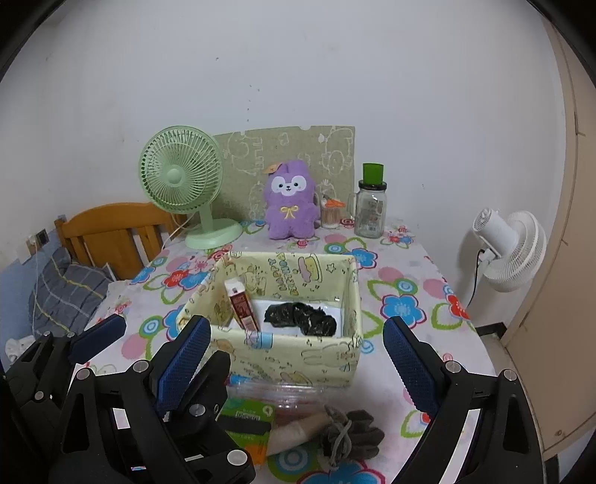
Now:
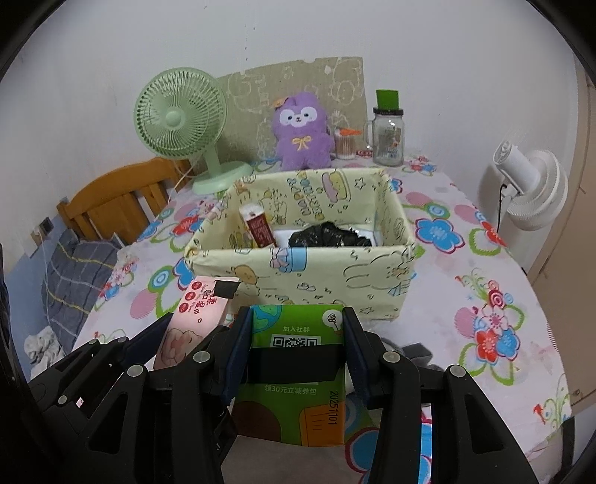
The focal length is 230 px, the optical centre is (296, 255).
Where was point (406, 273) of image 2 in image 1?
[352, 356]
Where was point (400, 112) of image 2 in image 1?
[384, 187]
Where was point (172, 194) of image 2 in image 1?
[166, 242]
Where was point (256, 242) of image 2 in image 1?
[237, 314]
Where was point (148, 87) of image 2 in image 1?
[154, 139]
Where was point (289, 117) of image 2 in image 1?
[280, 185]
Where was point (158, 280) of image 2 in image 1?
[148, 327]
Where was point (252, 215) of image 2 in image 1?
[235, 291]
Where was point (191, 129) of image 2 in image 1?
[189, 188]
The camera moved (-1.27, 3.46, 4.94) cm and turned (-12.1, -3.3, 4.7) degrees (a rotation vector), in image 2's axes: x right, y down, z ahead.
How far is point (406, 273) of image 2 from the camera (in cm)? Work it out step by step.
Same point in image 1: (352, 356)
Lens distortion: too large to triangulate
Depth ≈ 16.3 cm
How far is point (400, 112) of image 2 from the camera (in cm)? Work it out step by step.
Same point in image 1: (384, 187)
Lens distortion: too large to triangulate
Depth ≈ 39.9 cm
